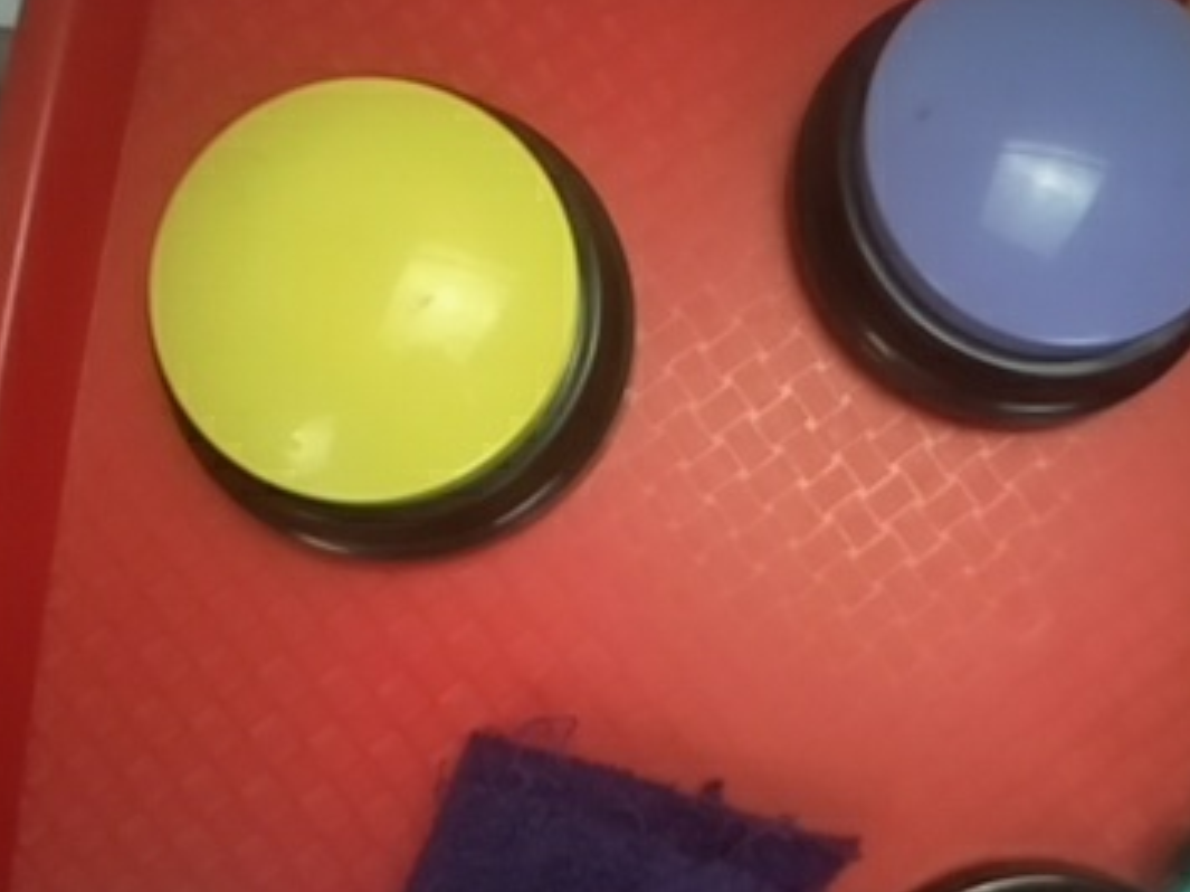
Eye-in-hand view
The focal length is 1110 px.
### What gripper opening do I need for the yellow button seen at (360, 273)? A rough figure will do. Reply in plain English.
Something like 3in.

